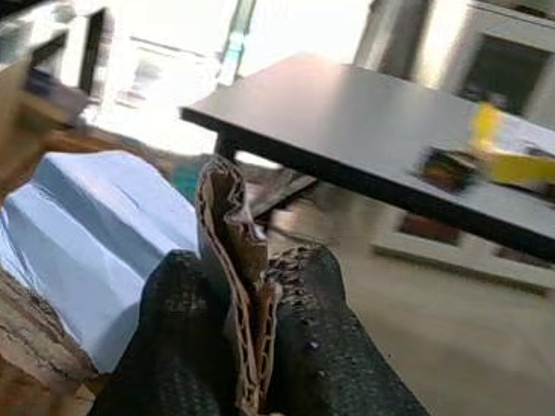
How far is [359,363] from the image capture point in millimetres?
66

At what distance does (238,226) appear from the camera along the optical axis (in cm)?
7.6

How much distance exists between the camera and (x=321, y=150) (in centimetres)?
67.0

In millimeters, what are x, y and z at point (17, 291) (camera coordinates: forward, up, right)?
(111, -16, -50)

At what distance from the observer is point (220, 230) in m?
0.077

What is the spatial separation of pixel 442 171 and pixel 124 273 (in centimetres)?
57.6

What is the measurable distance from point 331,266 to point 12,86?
106.4 centimetres

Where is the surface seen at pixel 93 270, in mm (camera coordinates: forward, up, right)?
(113, -12, -36)

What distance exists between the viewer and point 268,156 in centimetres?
67.1

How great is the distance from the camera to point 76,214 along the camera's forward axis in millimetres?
124

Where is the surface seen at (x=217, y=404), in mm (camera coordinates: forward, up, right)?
(61, -20, -6)

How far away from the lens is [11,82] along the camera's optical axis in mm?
990

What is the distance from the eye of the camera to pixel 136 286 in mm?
112

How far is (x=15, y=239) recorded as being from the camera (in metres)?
0.119
